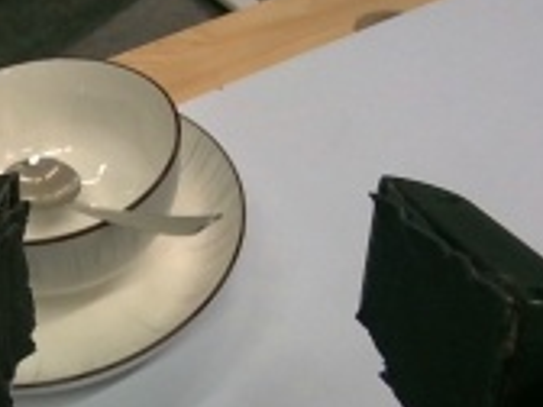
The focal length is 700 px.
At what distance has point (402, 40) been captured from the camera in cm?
46.1

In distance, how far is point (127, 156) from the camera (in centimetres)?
31.2

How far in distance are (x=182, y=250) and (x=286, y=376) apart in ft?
0.23

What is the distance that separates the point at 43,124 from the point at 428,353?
0.848 ft

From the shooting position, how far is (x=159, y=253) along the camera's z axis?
1.030 feet

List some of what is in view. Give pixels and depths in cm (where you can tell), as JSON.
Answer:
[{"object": "plate", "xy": [208, 247]}, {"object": "spoon", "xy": [134, 211], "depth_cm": 24.8}]

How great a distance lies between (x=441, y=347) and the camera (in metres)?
0.09

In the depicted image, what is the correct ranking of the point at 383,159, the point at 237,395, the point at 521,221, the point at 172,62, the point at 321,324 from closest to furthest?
the point at 237,395 < the point at 321,324 < the point at 521,221 < the point at 383,159 < the point at 172,62

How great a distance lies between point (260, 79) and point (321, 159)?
7.9 cm

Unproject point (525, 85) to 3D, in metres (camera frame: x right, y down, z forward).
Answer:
(0.139, -0.066, 0.429)

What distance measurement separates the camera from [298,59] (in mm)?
443

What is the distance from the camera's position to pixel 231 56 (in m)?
0.48

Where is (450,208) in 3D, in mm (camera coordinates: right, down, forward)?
(23, 1, 100)

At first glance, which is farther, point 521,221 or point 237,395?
point 521,221

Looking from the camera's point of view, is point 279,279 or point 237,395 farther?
point 279,279

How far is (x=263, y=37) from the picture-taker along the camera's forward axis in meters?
0.50

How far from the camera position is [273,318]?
304 mm

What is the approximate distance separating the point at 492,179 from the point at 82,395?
8.90 inches
